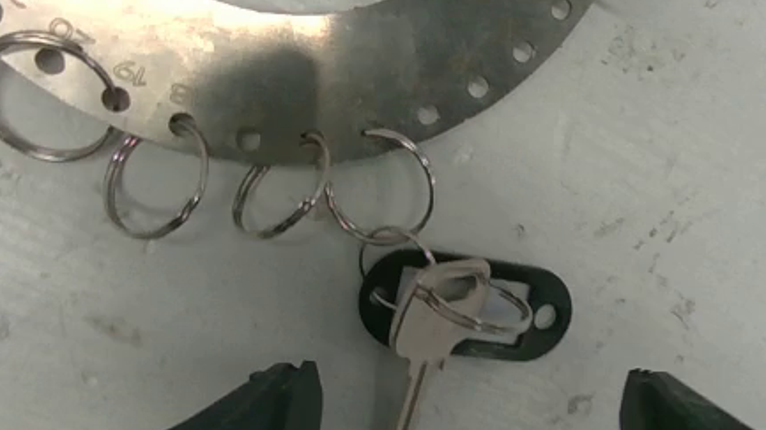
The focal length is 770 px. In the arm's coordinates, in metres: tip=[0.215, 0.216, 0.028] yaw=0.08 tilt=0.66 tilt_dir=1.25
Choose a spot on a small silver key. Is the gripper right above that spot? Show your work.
Small silver key: pixel (425, 335)
Where the gripper would land: (446, 348)
Offset right in the picture ≈ -0.005 m
Offset up in the picture ≈ 0.003 m
Picture right, in the arm's axes = (cos(yaw), sin(yaw)) = (cos(0.08), sin(0.08)) = (0.997, 0.080)
Picture up, in the arm's axes = (-sin(yaw), cos(yaw)) = (-0.080, 0.997)
Move = offset right × picture right + offset up × picture up = -0.005 × (0.997, 0.080) + 0.003 × (-0.080, 0.997) = (-0.005, 0.003) m
New position = tip + move = (0.215, 0.216) + (-0.005, 0.003) = (0.210, 0.219) m
Length of the move = √((-0.005)² + 0.003²) = 0.006 m
Lined up (within 0.02 m)? 0.006 < 0.02, so yes
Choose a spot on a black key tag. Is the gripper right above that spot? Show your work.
Black key tag: pixel (549, 296)
Where the gripper would land: (446, 348)
Offset right in the picture ≈ 0.025 m
Offset up in the picture ≈ 0.009 m
Picture right, in the arm's axes = (cos(yaw), sin(yaw)) = (cos(0.08), sin(0.08)) = (0.997, 0.080)
Picture up, in the arm's axes = (-sin(yaw), cos(yaw)) = (-0.080, 0.997)
Move = offset right × picture right + offset up × picture up = 0.025 × (0.997, 0.080) + 0.009 × (-0.080, 0.997) = (0.024, 0.011) m
New position = tip + move = (0.215, 0.216) + (0.024, 0.011) = (0.239, 0.227) m
Length of the move = √(0.024² + 0.011²) = 0.026 m
Lined up (within 0.02 m)? 0.026 ≥ 0.02, so no
